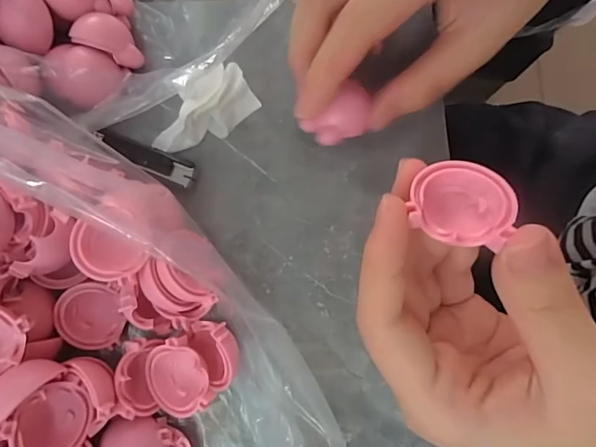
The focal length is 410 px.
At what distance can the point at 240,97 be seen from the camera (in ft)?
0.64

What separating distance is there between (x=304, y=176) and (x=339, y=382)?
98 mm

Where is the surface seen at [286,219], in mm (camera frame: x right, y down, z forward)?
(-6, -2, 199)

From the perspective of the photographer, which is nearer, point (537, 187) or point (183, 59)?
point (183, 59)

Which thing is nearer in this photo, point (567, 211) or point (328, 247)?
point (328, 247)

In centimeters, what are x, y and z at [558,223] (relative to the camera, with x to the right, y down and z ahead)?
(20.7, 0.0, 34.5)

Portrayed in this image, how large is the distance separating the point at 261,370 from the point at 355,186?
3.86 inches

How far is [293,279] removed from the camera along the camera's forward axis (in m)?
0.19

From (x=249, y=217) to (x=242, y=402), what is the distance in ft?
0.28

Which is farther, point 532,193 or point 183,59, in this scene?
point 532,193

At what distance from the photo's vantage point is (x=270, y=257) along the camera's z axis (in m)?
0.20

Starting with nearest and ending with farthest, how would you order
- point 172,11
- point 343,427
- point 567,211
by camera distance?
point 343,427, point 172,11, point 567,211

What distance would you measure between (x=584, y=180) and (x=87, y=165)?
1.187 feet

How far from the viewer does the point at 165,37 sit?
207mm

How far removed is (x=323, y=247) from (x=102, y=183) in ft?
0.34

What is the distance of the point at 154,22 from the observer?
0.687 feet

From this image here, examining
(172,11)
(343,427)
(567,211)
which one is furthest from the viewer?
(567,211)

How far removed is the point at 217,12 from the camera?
213 millimetres

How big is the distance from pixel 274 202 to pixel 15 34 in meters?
0.14

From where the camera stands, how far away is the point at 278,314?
191 mm

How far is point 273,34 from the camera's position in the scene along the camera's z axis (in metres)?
0.21

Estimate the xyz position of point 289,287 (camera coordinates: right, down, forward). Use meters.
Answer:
(-0.004, 0.030, 0.194)

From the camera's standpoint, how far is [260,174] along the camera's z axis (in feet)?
0.66
